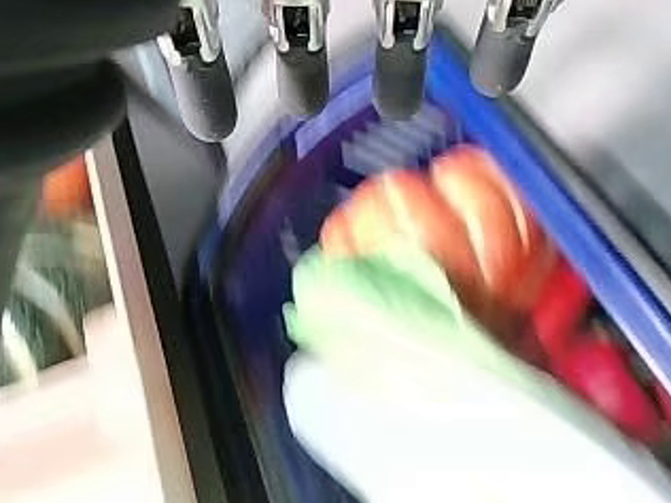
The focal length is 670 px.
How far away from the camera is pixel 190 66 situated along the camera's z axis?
0.14m

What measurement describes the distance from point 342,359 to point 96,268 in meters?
0.21

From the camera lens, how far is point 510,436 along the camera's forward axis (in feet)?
1.32

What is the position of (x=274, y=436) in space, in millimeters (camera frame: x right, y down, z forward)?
(-47, 143, 517)

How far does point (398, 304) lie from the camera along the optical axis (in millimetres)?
458

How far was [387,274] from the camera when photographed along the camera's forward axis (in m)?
0.48

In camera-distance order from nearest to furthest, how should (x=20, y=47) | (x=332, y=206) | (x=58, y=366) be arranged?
1. (x=20, y=47)
2. (x=58, y=366)
3. (x=332, y=206)

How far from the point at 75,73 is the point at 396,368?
404 mm

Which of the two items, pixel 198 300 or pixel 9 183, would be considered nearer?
pixel 9 183

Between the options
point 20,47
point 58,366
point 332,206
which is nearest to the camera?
point 20,47

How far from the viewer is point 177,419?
460mm

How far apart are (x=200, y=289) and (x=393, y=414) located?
0.21m

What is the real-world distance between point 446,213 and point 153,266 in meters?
0.25

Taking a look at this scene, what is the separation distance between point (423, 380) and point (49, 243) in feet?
1.03

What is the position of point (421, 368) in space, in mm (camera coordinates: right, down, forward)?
(55, 76, 436)

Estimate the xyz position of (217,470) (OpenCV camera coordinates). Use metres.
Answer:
(-0.081, 0.150, 0.461)

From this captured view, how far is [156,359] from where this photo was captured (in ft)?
1.59

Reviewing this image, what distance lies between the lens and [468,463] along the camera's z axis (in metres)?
0.42

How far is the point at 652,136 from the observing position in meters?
0.71

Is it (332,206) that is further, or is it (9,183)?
(332,206)

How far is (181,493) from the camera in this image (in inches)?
16.44

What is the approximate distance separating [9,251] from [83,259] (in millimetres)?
494
